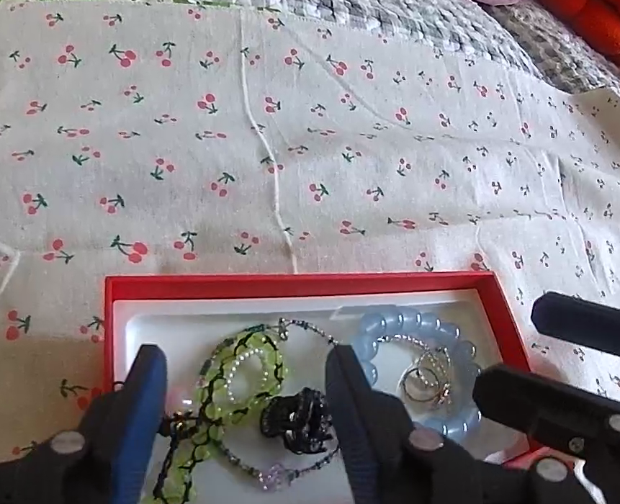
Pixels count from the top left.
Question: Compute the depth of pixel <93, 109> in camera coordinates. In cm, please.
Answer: ~23.2cm.

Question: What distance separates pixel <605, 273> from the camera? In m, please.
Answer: ~0.340m.

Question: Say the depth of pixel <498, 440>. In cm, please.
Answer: ~17.1cm.

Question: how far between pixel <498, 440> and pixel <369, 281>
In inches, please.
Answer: ~3.7in.

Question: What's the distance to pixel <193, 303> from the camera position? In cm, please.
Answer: ~15.6cm.

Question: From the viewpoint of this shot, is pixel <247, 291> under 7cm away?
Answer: Nope.

